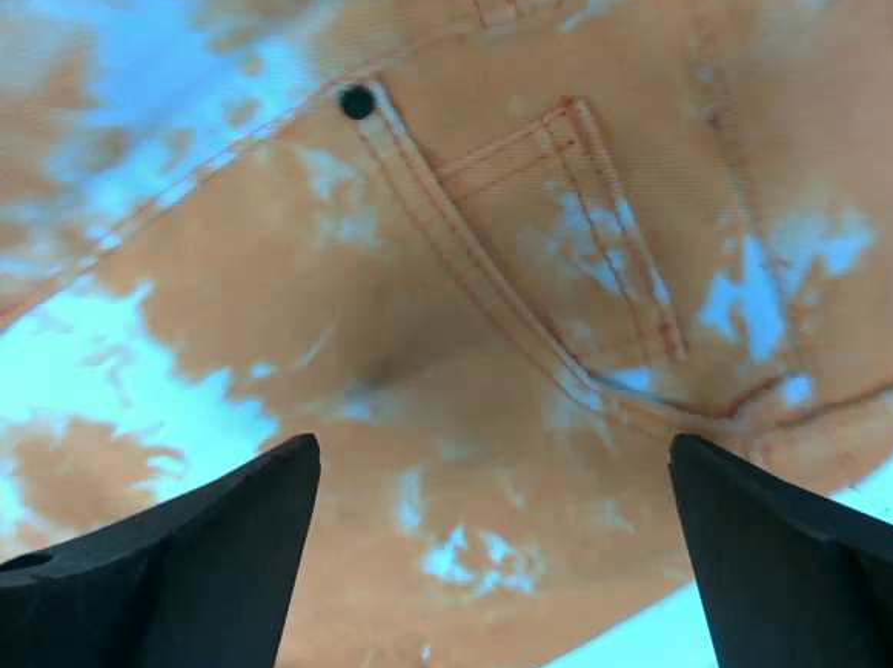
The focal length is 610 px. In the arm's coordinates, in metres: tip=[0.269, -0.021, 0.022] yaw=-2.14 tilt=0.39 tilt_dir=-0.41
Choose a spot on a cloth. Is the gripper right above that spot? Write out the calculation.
Cloth: at (623, 215)
Going straight down, the gripper lands at: (495, 416)
Error right in the image: about 0.031 m
Error up in the image: about 0.054 m
Image right, in the arm's axes = (cos(yaw), sin(yaw)) = (cos(-2.14), sin(-2.14)) = (-0.539, -0.842)
Image up, in the arm's axes = (-sin(yaw), cos(yaw)) = (0.842, -0.539)
Move = error right * image right + error up * image up = 0.031 * (-0.539, -0.842) + 0.054 * (0.842, -0.539) = (0.029, -0.055) m
Goal = tip + move = (0.269, -0.021) + (0.029, -0.055) = (0.298, -0.076) m
Length of the move = sqrt(0.029^2 + (-0.055)^2) = 0.062 m
Lined up (within 0.02 m)? 0.062 >= 0.02, so no
